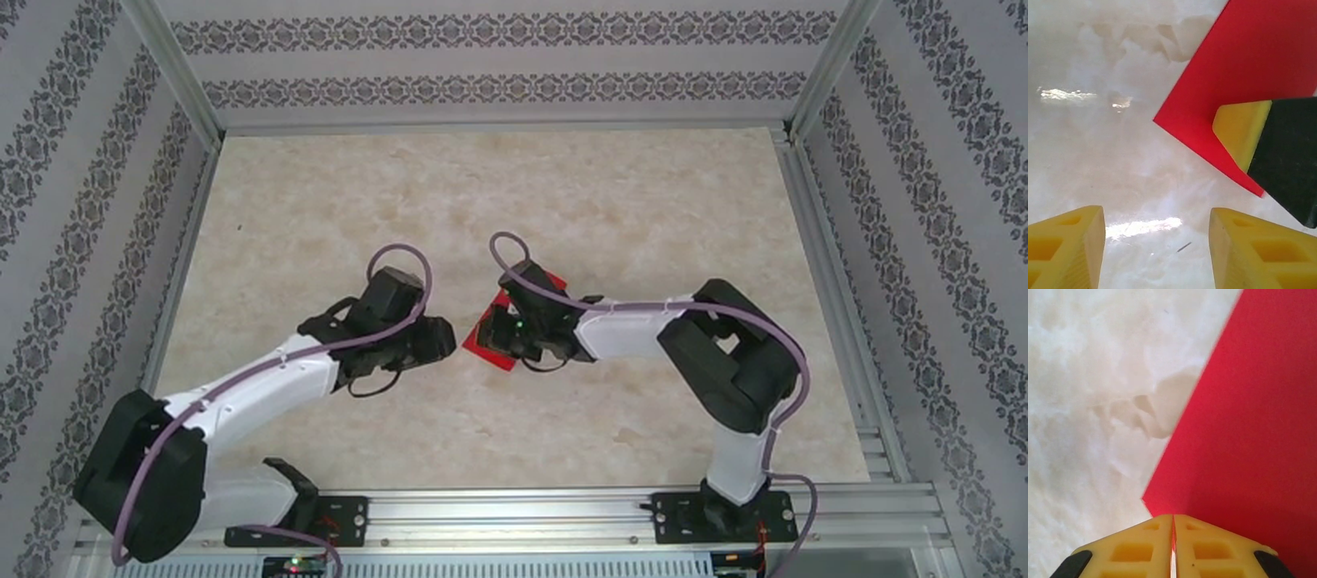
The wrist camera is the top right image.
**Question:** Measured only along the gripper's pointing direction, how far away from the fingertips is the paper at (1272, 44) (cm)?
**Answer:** 13.3

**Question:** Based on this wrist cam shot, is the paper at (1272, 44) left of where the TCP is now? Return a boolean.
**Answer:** false

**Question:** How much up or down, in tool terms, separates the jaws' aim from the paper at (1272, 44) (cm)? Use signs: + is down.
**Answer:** -2.7

